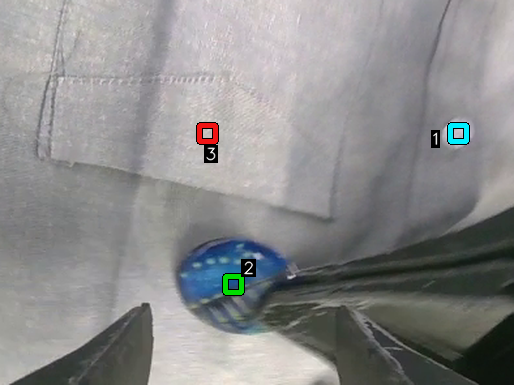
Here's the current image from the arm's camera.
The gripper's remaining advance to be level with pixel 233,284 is 1.7 cm.
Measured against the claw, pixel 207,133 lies left.
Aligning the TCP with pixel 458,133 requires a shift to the right.
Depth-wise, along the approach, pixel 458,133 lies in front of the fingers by 10.4 cm.
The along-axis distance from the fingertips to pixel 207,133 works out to 5.0 cm.
